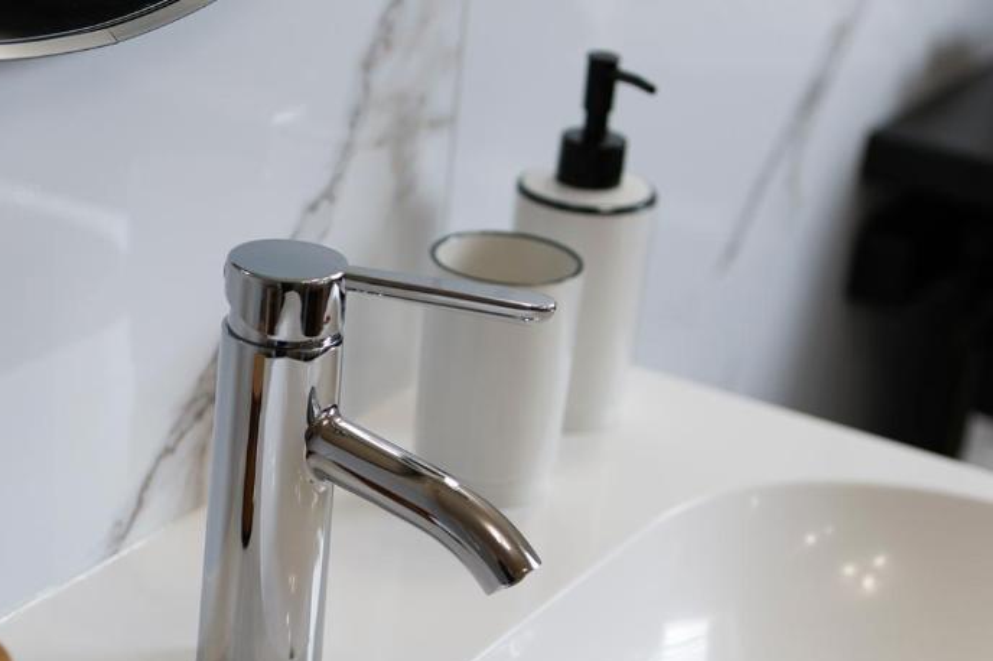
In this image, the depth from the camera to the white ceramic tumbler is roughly 105.3 cm.
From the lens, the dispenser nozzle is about 113.1 cm away.
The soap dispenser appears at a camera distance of 113.3 cm.
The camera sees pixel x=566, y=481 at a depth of 112.7 cm.
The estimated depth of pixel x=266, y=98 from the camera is 99.4 cm.
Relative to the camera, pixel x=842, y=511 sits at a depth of 113.5 cm.
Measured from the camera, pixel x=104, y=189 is 93.5 cm away.
